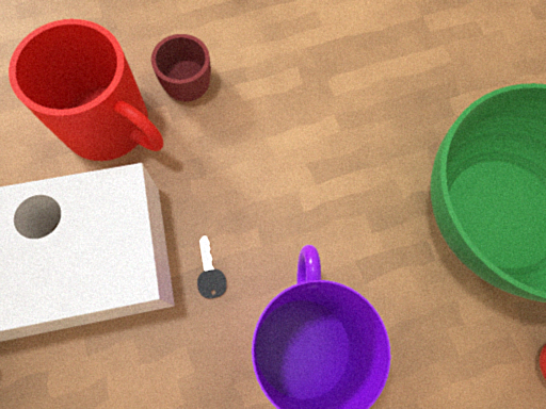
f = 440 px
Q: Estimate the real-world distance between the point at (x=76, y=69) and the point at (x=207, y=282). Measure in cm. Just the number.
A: 22.1
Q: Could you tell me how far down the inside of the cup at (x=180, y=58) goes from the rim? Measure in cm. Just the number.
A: 3.2
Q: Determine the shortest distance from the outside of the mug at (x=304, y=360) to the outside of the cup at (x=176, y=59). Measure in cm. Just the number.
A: 18.1
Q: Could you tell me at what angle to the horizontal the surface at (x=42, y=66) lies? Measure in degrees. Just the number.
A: 89
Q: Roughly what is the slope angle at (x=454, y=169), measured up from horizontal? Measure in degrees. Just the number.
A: 48
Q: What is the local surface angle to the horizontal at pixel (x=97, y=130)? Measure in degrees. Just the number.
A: 89
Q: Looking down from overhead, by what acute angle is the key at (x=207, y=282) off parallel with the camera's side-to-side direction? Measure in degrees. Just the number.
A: 79
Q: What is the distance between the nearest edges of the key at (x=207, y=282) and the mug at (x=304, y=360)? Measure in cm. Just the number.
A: 3.9
